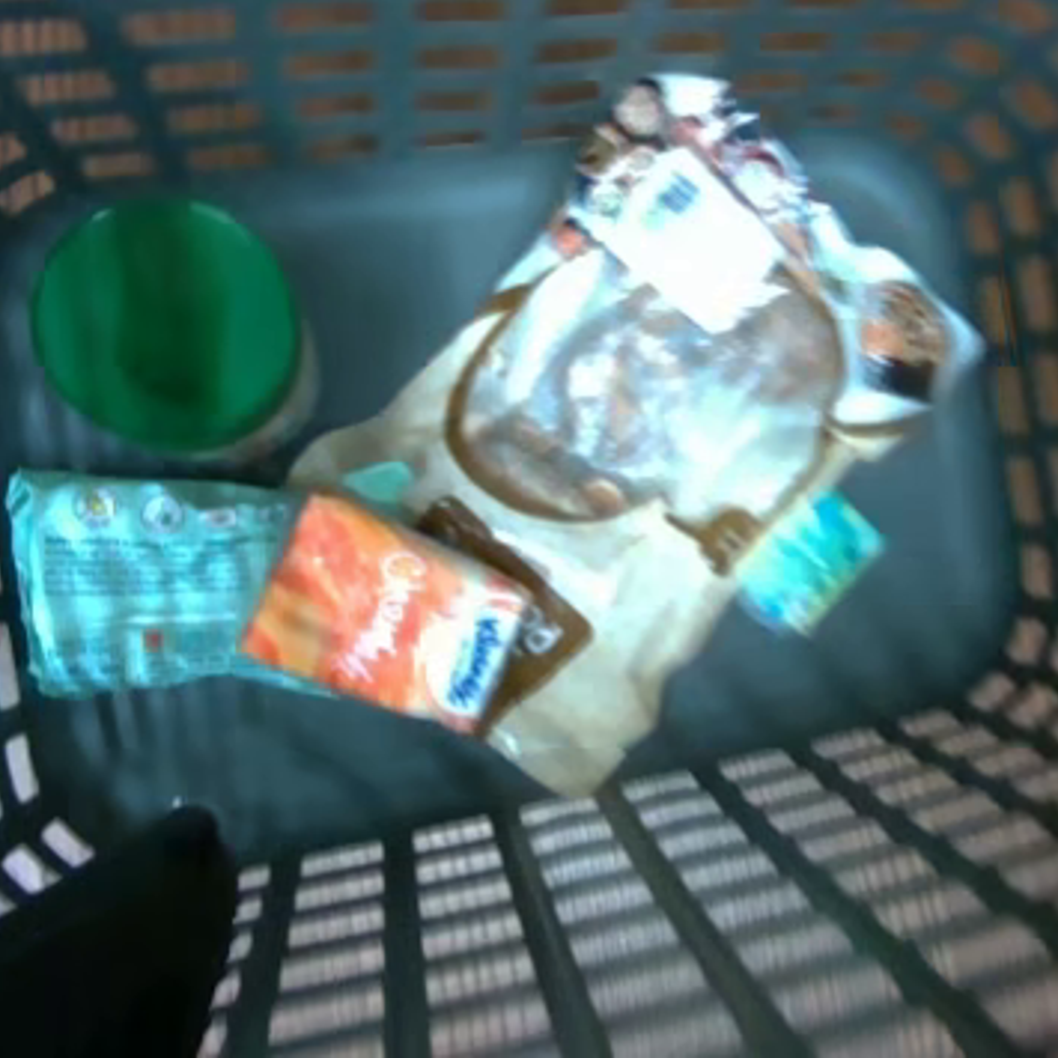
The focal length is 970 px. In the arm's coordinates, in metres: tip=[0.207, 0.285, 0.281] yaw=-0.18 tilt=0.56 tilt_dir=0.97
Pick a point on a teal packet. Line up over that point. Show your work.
Teal packet: pixel (111, 576)
Going straight down, the gripper lands at: (458, 672)
Gap right in the picture ≈ -0.103 m
Gap up in the picture ≈ 0.027 m
Picture right, in the arm's axes = (cos(yaw), sin(yaw)) = (cos(-0.18), sin(-0.18)) = (0.984, -0.179)
Picture up, in the arm's axes = (-sin(yaw), cos(yaw)) = (0.179, 0.984)
Move = gap right · picture right + gap up · picture up = -0.103 · (0.984, -0.179) + 0.027 · (0.179, 0.984) = (-0.097, 0.045) m
New position = tip + move = (0.207, 0.285) + (-0.097, 0.045) = (0.110, 0.330) m
Length of the move = √((-0.097)² + 0.045²) = 0.107 m
Lined up to begin with (within 0.02 m)? 0.107 ≥ 0.02, so no
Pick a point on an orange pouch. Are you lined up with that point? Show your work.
Orange pouch: pixel (379, 630)
Going straight down, the gripper lands at: (458, 672)
Gap right in the picture ≈ -0.022 m
Gap up in the picture ≈ 0.012 m
Picture right, in the arm's axes = (cos(yaw), sin(yaw)) = (cos(-0.18), sin(-0.18)) = (0.984, -0.179)
Picture up, in the arm's axes = (-sin(yaw), cos(yaw)) = (0.179, 0.984)
Move = gap right · picture right + gap up · picture up = -0.022 · (0.984, -0.179) + 0.012 · (0.179, 0.984) = (-0.019, 0.016) m
New position = tip + move = (0.207, 0.285) + (-0.019, 0.016) = (0.188, 0.301) m
Length of the move = √((-0.019)² + 0.016²) = 0.025 m
Lined up (within 0.02 m)? 0.025 ≥ 0.02, so no
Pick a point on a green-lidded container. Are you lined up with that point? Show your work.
Green-lidded container: pixel (165, 323)
Going straight down, the gripper lands at: (458, 672)
Gap right in the picture ≈ -0.078 m
Gap up in the picture ≈ 0.094 m
Picture right, in the arm's axes = (cos(yaw), sin(yaw)) = (cos(-0.18), sin(-0.18)) = (0.984, -0.179)
Picture up, in the arm's axes = (-sin(yaw), cos(yaw)) = (0.179, 0.984)
Move = gap right · picture right + gap up · picture up = -0.078 · (0.984, -0.179) + 0.094 · (0.179, 0.984) = (-0.060, 0.106) m
New position = tip + move = (0.207, 0.285) + (-0.060, 0.106) = (0.147, 0.391) m
Length of the move = √((-0.060)² + 0.106²) = 0.122 m
Lined up (within 0.02 m)? 0.122 ≥ 0.02, so no
